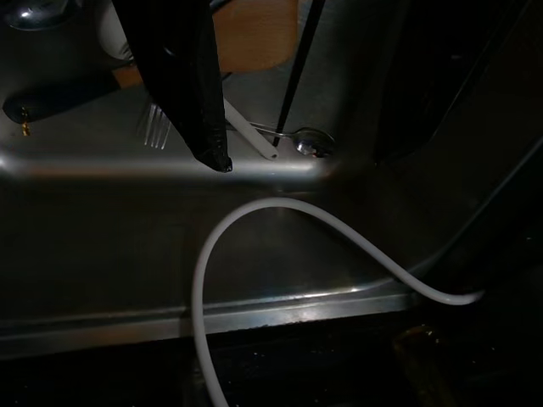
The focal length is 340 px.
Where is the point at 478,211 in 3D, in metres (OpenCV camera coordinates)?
(0.196, 0.002, 0.315)

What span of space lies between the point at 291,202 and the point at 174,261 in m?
0.14

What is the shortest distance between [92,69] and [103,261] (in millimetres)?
188

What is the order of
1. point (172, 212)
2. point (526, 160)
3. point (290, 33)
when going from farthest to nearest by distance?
point (172, 212)
point (290, 33)
point (526, 160)

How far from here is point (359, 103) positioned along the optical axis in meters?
0.42

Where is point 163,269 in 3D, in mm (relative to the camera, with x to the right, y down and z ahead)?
(-109, 61, 339)

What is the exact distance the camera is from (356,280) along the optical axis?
374 millimetres

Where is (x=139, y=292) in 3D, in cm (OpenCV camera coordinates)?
(-12.5, 8.0, 31.8)

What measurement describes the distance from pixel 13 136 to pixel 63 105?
63mm

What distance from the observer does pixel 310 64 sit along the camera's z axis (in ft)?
1.25

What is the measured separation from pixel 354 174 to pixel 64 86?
1.127 feet

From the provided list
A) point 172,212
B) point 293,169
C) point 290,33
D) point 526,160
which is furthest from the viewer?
point 293,169

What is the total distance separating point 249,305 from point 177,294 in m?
0.07

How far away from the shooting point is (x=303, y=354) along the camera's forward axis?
15.07 inches

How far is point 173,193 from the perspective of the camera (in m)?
0.41

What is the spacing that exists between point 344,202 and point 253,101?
167mm

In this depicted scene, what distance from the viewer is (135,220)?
14.55 inches

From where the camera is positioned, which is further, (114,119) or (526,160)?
(114,119)

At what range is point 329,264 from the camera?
0.38 m

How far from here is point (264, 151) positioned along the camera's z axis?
1.425 feet

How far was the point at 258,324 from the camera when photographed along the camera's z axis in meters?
0.34
